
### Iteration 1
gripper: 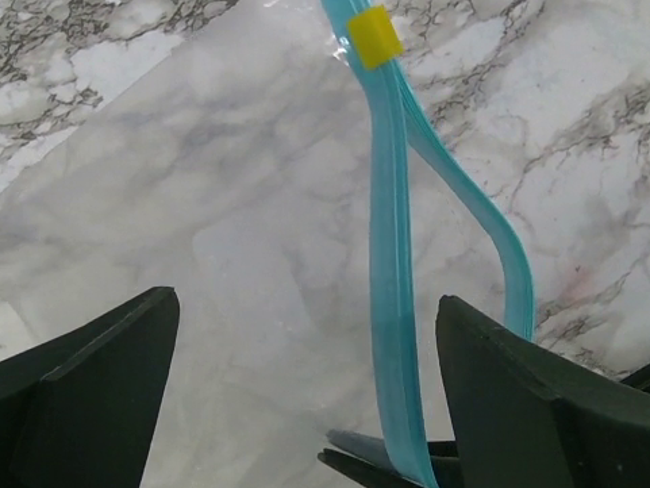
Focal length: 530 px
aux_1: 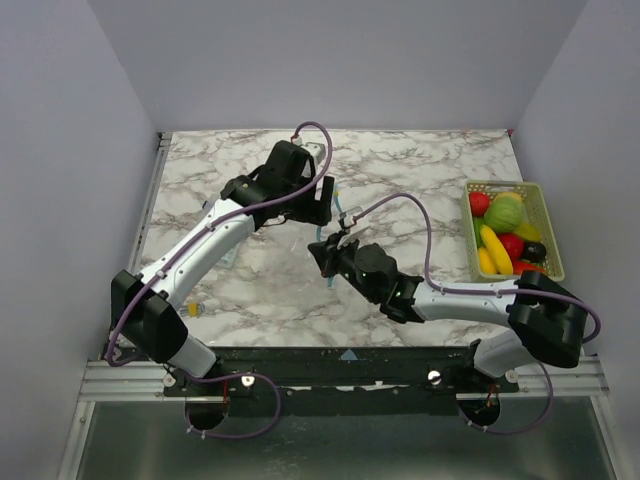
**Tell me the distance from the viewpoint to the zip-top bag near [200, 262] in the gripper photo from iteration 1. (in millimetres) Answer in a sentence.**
The zip-top bag near [200, 262] in the gripper photo from iteration 1 appears at a camera distance of 338mm.

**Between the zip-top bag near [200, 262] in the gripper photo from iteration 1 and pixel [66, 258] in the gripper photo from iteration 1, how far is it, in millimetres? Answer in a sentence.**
A string stretched from pixel [66, 258] in the gripper photo from iteration 1 to the zip-top bag near [200, 262] in the gripper photo from iteration 1 would measure 80mm.


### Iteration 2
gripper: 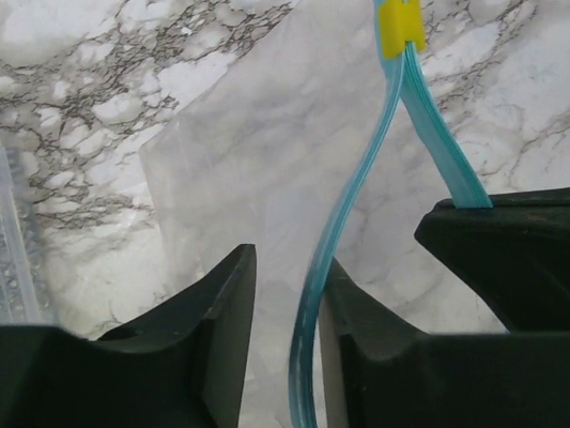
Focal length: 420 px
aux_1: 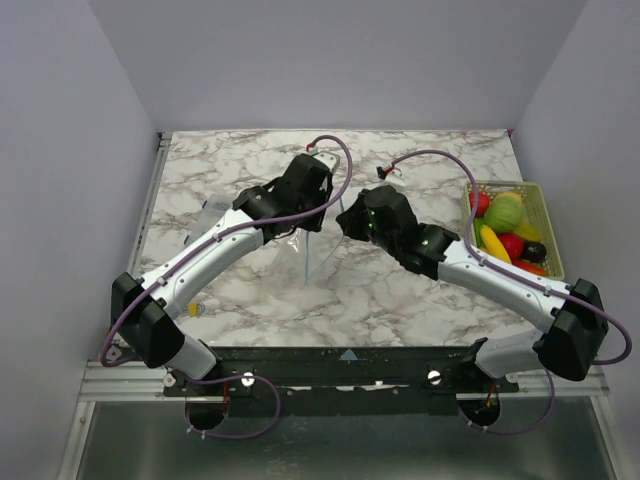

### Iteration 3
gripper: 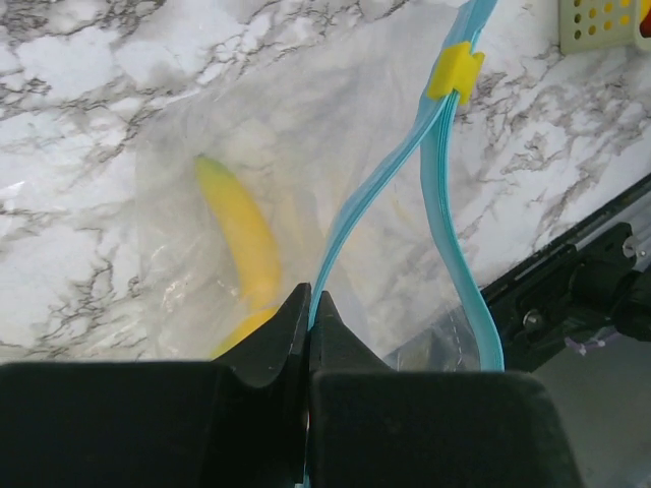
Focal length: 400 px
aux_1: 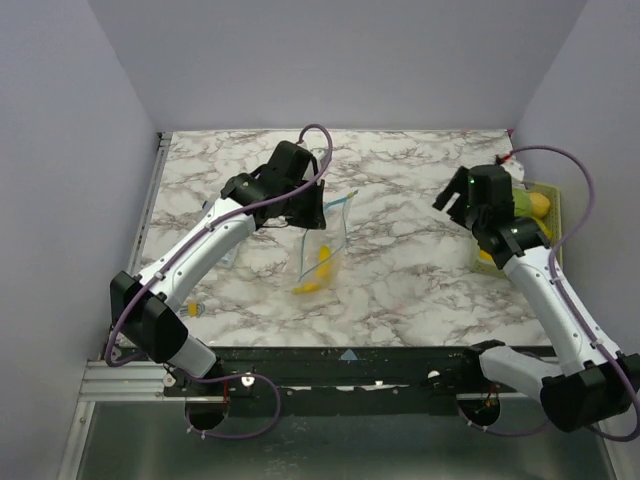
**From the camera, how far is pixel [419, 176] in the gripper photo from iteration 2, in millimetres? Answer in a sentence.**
The z-distance from the camera to pixel [419, 176] in the gripper photo from iteration 2 is 344mm.

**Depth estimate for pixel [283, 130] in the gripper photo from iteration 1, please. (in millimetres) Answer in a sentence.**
The camera sees pixel [283, 130] in the gripper photo from iteration 1 at a depth of 338mm.

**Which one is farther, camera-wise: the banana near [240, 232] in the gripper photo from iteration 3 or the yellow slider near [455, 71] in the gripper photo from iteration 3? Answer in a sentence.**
Of the banana near [240, 232] in the gripper photo from iteration 3 and the yellow slider near [455, 71] in the gripper photo from iteration 3, the one with the larger depth is the banana.

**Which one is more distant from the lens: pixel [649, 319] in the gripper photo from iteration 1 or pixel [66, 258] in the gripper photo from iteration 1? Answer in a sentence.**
Of pixel [649, 319] in the gripper photo from iteration 1 and pixel [66, 258] in the gripper photo from iteration 1, the more distant from the viewpoint is pixel [649, 319] in the gripper photo from iteration 1.

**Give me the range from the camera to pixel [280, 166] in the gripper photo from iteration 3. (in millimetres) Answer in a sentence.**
From the look of it, pixel [280, 166] in the gripper photo from iteration 3 is 342mm from the camera.

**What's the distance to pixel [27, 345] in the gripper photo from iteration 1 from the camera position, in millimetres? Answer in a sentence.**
Pixel [27, 345] in the gripper photo from iteration 1 appears at a camera distance of 322mm.

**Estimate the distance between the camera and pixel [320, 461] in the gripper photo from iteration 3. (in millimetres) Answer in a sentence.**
The camera sees pixel [320, 461] in the gripper photo from iteration 3 at a depth of 29mm.

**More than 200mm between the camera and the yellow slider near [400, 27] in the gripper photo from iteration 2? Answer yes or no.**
no

